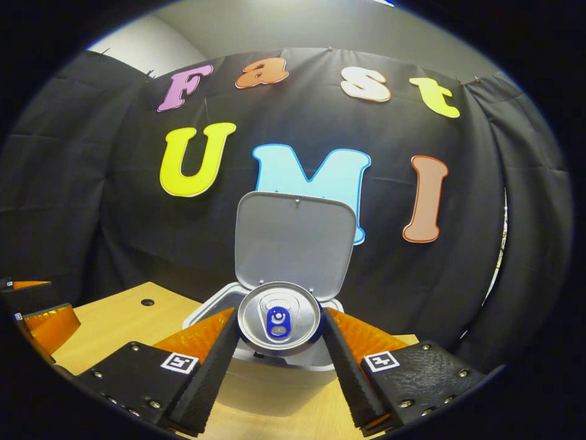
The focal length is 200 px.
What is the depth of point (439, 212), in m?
0.464
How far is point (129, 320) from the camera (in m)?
0.420
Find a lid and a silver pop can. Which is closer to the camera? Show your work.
Lid: pixel (295, 228), depth ≈ 30.1 cm
Silver pop can: pixel (279, 314), depth ≈ 12.3 cm
Compare the depths: 12.3 < 30.1
Closer to the camera: silver pop can
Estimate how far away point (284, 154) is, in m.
0.522
